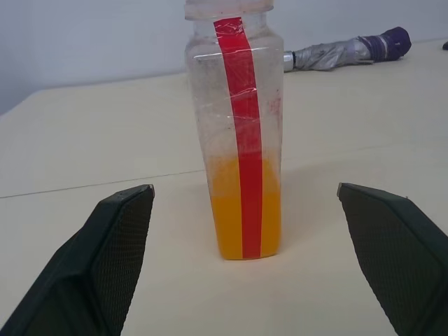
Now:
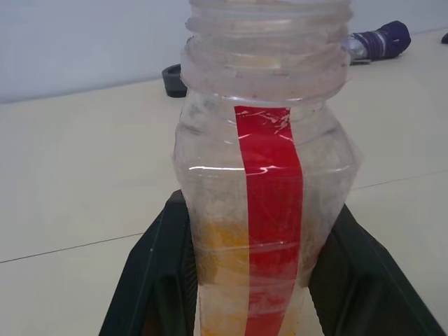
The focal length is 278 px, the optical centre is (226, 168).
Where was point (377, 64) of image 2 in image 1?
[379, 65]
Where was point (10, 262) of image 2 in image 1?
[58, 194]
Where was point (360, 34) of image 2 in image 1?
[365, 38]
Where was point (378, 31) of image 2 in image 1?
[381, 36]
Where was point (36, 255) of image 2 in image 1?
[77, 190]
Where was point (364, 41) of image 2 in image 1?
[367, 43]
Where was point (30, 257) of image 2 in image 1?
[73, 191]
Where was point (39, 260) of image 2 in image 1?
[80, 193]
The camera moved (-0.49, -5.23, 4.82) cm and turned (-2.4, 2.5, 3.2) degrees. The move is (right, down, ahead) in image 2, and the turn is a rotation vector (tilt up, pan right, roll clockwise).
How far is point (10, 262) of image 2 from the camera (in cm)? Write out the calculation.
In image 1: (58, 194)
Lens distortion: small
With the camera's turn undone = (58, 194) rotated by (2.4, -2.5, -3.2) degrees = (43, 193)
Shift in y = 193 - 262 = -69 px
Pixels from centre = 193 - 168 = 25 px
Depth = (focal length × move down - pixels from centre × move ahead) / shift = (278 × (-5.23) - 25 × 4.82) / (-69) = (-1453.94 - 120.5) / (-69) = -1574.44 / (-69) = 22.8 cm
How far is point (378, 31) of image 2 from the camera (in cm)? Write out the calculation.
In image 1: (381, 36)
Lens distortion: small
With the camera's turn undone = (381, 36) rotated by (2.4, -2.5, -3.2) degrees = (361, 16)
Shift in x = 361 - 378 = -17 px
Pixels from centre = 361 - 226 = 135 px
Depth = (focal length × move right - pixels from centre × move ahead) / shift = (278 × (-0.49) - 135 × 4.82) / (-17) = (-136.22 - 650.7) / (-17) = -786.92 / (-17) = 46.3 cm
